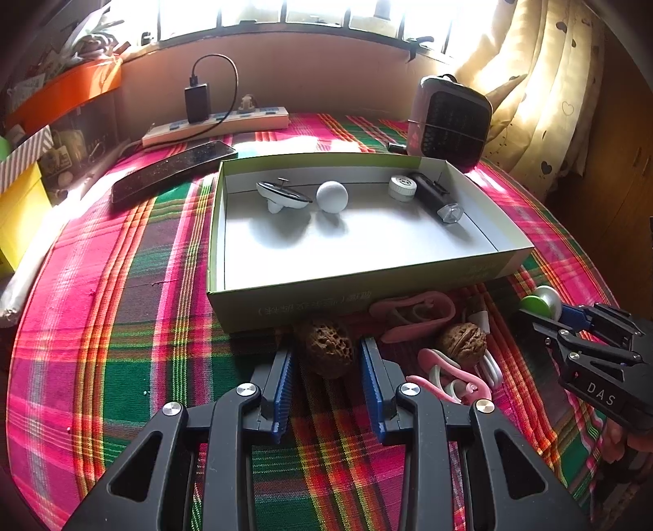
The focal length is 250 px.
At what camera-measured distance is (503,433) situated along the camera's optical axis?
0.163ft

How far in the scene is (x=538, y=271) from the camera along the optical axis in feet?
0.640

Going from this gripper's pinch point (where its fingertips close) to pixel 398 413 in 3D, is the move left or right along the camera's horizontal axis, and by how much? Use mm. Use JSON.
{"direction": "right", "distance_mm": 24}

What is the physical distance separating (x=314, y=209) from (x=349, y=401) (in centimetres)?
15.1

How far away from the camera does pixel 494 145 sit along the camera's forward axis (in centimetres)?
58.7

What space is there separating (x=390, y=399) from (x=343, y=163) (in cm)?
21.0

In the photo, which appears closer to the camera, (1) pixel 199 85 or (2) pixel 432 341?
(2) pixel 432 341

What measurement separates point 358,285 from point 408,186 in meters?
0.142

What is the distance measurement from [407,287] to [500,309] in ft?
0.304

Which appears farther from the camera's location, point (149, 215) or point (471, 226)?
point (471, 226)

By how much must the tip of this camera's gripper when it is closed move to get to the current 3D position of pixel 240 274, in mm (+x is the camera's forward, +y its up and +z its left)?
(23, 36, 54)

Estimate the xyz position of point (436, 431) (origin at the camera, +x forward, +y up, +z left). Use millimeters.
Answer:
(56, -44, -31)

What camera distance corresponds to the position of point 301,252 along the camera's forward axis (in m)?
0.172

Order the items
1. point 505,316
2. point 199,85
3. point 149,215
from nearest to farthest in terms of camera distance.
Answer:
point 505,316 → point 149,215 → point 199,85

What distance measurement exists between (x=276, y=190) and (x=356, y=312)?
0.108 m

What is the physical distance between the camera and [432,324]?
0.127 meters

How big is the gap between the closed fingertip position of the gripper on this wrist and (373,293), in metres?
0.036

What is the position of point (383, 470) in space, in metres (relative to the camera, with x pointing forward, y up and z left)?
(0.090, -0.090, -0.027)

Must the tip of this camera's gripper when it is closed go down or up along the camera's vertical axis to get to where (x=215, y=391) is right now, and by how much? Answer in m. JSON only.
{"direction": "down", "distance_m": 0.023}

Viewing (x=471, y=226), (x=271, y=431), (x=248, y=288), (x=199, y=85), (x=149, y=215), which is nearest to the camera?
(x=271, y=431)

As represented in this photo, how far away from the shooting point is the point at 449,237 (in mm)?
205

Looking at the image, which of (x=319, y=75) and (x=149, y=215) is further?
(x=319, y=75)

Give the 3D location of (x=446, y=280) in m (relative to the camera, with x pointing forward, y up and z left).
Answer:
(0.146, -0.002, -0.076)

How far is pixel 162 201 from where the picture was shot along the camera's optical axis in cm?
20.5

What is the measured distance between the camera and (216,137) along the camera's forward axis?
1.079ft

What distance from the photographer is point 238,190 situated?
211 mm

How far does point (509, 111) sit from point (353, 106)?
0.434 meters
